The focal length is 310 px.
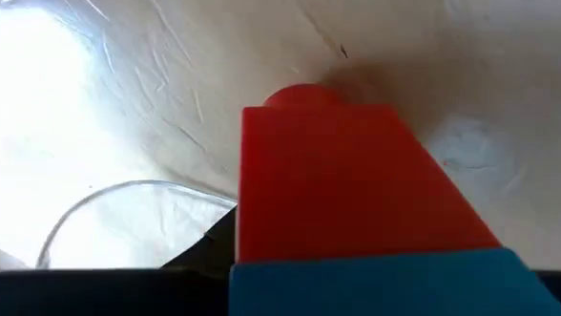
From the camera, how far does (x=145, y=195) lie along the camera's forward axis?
0.131m

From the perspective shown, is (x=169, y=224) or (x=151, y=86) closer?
(x=151, y=86)

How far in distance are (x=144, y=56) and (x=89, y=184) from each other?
2.89 inches

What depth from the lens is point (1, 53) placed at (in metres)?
0.104

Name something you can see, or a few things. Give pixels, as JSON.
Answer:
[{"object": "red block", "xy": [333, 181]}]

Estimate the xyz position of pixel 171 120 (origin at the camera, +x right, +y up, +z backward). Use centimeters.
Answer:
(-3.7, 1.3, -10.5)

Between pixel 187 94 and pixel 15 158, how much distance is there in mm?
97

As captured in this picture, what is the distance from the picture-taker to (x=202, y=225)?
134 millimetres

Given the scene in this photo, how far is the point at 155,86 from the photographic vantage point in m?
0.099

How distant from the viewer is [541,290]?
0.116 feet

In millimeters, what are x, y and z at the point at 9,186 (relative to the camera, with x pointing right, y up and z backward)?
(-132, -14, -148)

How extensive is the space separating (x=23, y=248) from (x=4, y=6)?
14.9 cm

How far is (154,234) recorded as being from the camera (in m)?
0.145

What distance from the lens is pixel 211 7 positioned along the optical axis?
8.2 cm

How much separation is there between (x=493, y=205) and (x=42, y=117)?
6.51 inches

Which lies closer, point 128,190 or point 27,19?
point 27,19

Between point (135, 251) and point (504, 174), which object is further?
point (135, 251)

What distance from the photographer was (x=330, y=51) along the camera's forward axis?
82mm
